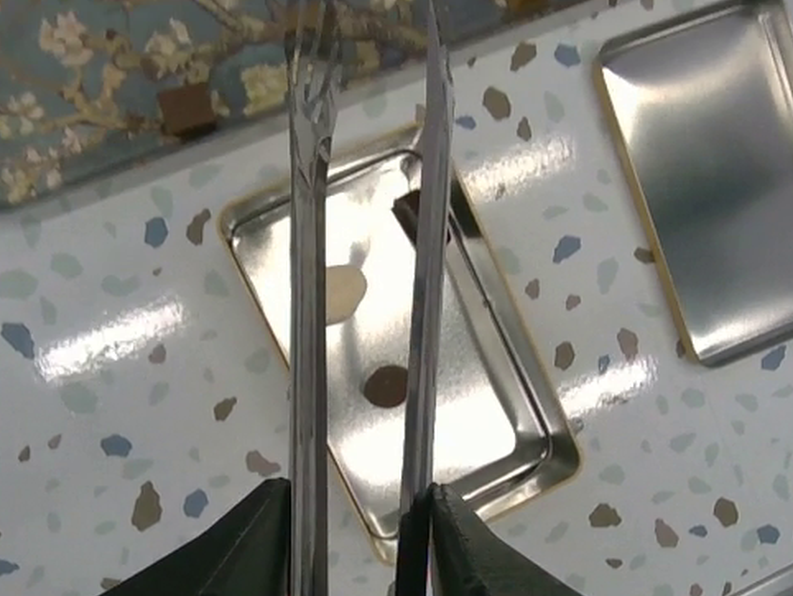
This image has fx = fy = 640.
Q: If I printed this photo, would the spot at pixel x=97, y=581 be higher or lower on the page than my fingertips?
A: lower
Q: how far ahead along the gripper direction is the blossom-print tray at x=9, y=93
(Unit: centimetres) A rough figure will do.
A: roughly 24 centimetres
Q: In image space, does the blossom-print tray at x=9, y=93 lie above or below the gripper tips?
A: above
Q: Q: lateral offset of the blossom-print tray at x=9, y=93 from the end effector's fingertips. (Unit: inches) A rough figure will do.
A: left: 7 inches
